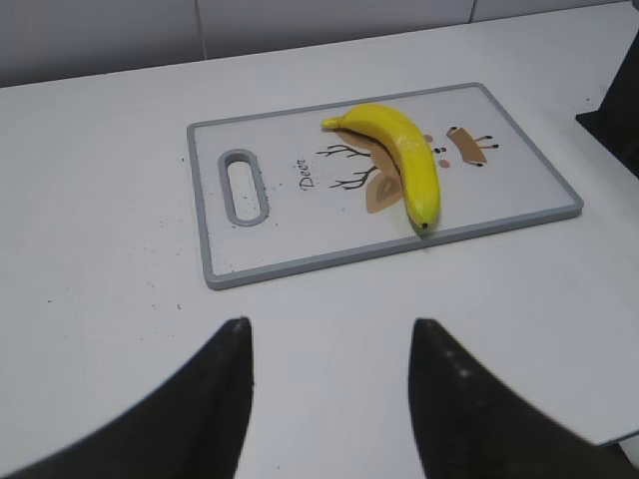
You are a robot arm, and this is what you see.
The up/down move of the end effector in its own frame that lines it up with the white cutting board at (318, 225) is 0.083 m down.
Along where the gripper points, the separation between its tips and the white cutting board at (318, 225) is 0.315 m.
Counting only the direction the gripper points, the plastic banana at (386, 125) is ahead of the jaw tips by 0.396 m.
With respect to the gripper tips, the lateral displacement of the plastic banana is 0.060 m right.
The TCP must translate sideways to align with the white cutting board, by 0.008 m left.
